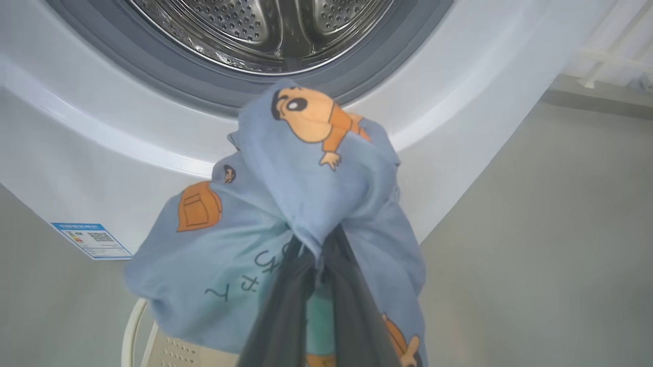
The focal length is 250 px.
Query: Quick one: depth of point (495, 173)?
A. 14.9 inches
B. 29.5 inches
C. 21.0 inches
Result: B. 29.5 inches
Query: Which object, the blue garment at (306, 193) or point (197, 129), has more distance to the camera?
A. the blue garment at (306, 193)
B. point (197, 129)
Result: B. point (197, 129)
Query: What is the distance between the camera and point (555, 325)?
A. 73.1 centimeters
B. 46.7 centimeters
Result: B. 46.7 centimeters
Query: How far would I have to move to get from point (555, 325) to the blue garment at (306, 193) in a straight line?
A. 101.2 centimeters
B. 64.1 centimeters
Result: B. 64.1 centimeters
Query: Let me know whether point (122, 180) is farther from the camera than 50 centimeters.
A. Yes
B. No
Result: B. No
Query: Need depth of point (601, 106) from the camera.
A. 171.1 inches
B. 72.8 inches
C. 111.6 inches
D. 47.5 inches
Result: D. 47.5 inches
